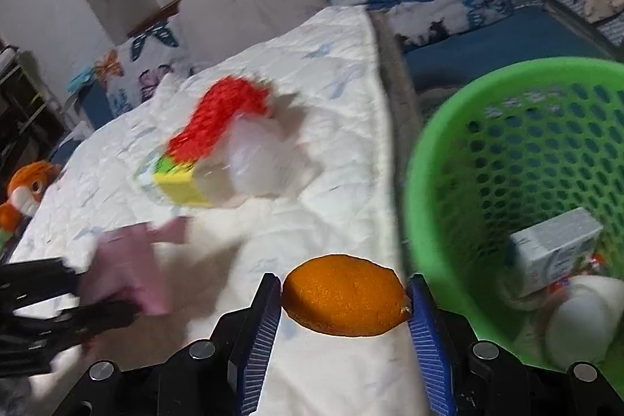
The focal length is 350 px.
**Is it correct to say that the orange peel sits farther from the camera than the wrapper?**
No

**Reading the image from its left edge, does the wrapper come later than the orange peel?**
No

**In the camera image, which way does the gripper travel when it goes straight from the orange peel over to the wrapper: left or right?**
Left

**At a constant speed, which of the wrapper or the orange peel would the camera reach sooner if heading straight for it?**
The orange peel

